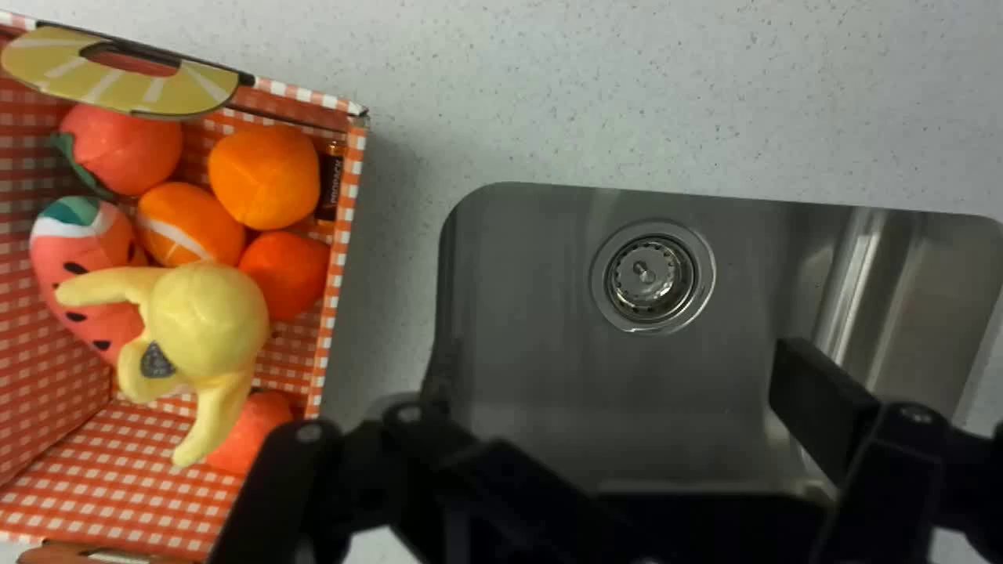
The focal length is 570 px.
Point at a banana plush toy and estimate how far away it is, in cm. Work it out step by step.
Pixel: (208, 321)
Edges: (117, 382), (257, 286)
Apparent size = sqrt((257 - 117)^2 + (382 - 286)^2) = 170 px
True size: about 7.5 cm
Depth = focal length * true size / apparent size = 570 * 7.5 / 170 = 25.1 cm
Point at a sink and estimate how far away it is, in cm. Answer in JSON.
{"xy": [548, 345], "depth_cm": 53.7}
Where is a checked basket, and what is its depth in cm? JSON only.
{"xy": [329, 313], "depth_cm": 26.7}
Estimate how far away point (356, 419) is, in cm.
40.3
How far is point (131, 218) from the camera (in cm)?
30.5
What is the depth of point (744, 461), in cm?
58.4
